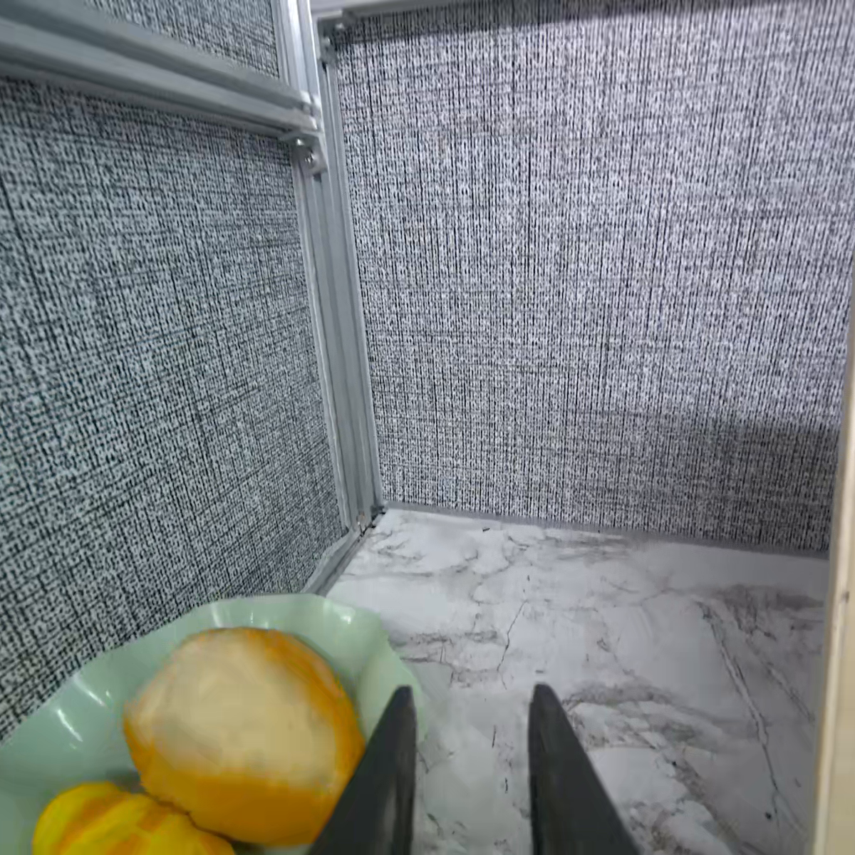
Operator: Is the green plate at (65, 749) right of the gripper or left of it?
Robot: Left.
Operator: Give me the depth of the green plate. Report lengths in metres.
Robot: Around 0.272 meters.
